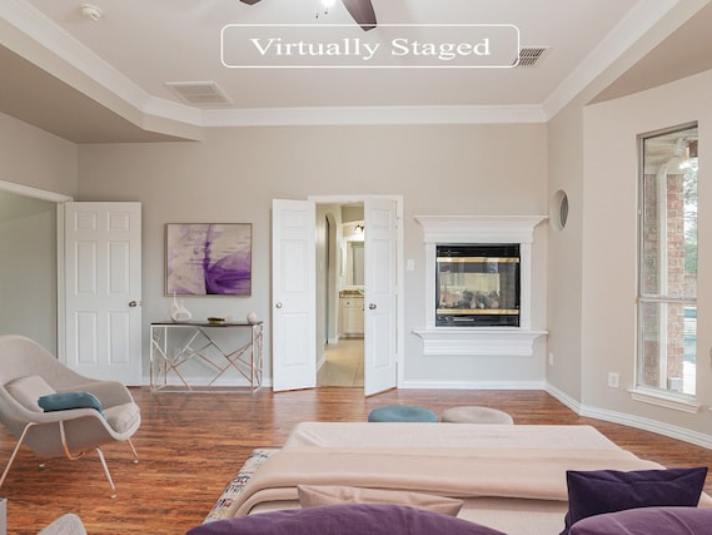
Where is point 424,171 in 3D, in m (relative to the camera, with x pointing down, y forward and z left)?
(-1.05, 5.03, -0.75)

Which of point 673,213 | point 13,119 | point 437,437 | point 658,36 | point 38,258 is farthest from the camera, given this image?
point 38,258

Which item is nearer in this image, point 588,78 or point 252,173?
point 588,78

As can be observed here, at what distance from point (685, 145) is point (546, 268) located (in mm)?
1751

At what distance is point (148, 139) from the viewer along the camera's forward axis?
16.7ft

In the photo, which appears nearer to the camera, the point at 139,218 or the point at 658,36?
the point at 658,36

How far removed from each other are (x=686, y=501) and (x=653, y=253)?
3156mm

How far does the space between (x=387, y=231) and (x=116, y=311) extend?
306cm

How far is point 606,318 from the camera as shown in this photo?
402 cm

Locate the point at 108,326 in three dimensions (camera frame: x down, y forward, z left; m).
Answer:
(0.64, 5.12, 2.69)

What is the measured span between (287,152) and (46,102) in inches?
85.8

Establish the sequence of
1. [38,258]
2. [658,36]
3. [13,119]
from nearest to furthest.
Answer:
[658,36]
[13,119]
[38,258]

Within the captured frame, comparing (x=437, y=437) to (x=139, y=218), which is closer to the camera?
(x=437, y=437)

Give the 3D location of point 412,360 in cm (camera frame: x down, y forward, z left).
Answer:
(101, 506, -62)

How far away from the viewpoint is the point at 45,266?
5260mm

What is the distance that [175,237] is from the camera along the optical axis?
5167mm

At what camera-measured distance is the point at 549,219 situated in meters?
4.83

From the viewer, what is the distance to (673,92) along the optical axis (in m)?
3.57

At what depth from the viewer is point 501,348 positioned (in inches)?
196

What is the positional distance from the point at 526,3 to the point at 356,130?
234cm

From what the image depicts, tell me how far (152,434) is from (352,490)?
9.51 feet

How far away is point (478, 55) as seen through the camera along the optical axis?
3727 millimetres

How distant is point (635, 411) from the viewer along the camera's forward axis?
3.85 metres
